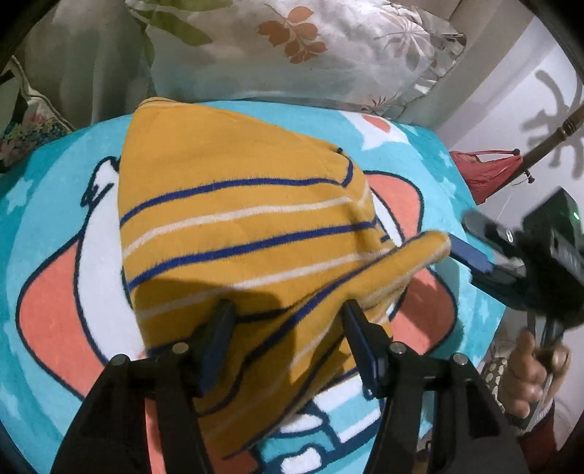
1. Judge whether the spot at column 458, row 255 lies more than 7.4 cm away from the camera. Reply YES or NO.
YES.
